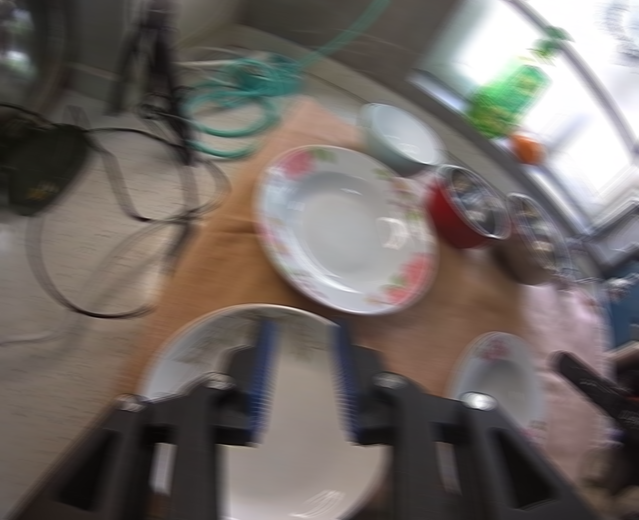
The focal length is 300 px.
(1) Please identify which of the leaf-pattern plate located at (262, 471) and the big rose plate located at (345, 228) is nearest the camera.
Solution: leaf-pattern plate
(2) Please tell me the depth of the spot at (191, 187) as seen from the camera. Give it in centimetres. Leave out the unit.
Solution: 28.8
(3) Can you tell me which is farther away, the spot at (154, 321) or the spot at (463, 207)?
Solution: spot at (463, 207)
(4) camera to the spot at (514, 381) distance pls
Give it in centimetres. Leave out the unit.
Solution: 28.3
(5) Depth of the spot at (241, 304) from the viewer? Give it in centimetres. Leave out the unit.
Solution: 22.8
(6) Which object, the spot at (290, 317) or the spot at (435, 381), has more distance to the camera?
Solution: spot at (435, 381)
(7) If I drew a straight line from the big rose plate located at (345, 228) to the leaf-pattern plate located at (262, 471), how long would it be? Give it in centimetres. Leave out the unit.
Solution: 23.2
